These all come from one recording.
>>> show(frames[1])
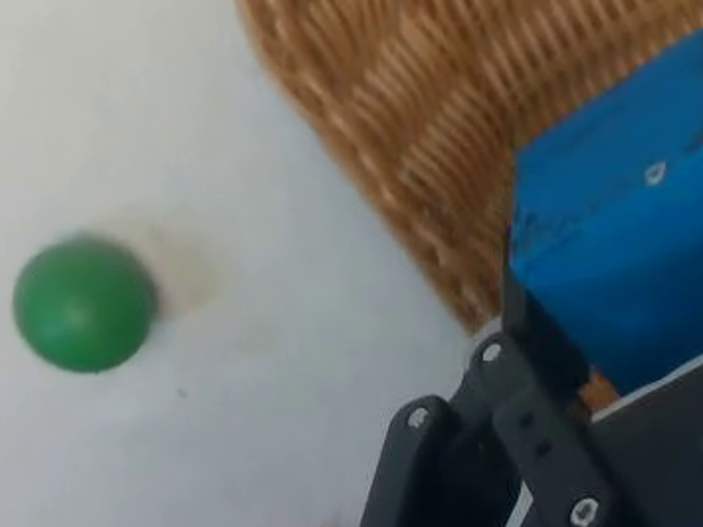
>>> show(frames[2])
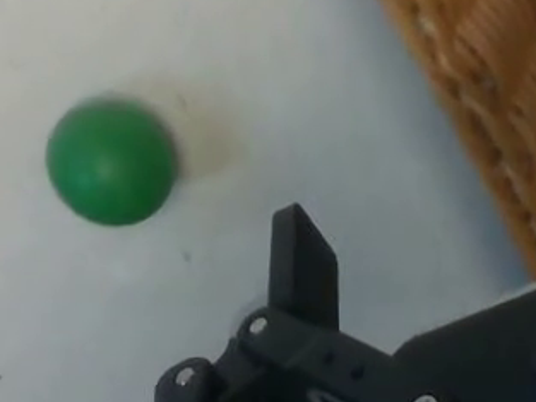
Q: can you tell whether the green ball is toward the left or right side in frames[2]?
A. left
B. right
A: A. left
